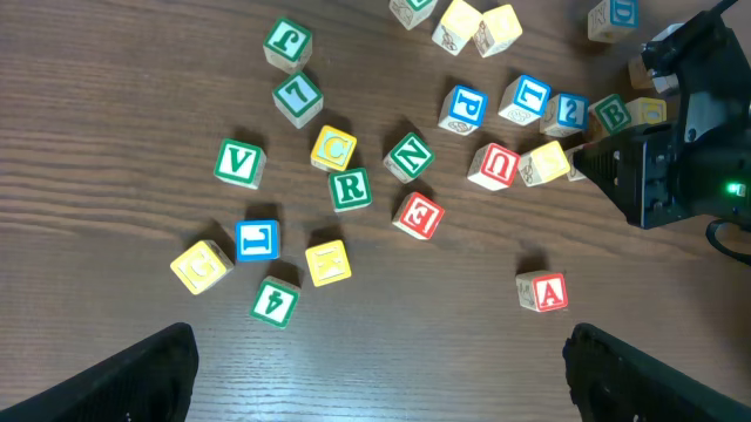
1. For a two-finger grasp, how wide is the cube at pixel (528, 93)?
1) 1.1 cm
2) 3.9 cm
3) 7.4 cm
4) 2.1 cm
2
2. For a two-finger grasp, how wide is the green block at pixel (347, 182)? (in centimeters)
3.1 cm
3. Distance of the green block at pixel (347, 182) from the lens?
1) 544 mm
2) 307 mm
2
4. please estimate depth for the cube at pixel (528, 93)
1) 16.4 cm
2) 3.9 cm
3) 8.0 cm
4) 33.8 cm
4
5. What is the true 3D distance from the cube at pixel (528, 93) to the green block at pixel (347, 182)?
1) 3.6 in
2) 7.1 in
2
